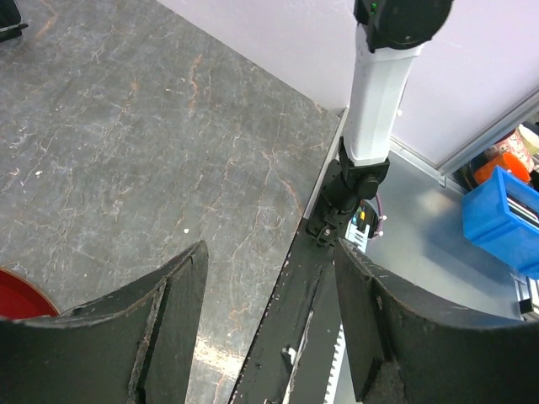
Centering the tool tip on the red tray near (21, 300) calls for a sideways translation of 27 centimeters to the left.
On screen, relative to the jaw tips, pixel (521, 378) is lower.
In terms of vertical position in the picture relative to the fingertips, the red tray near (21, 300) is further down.
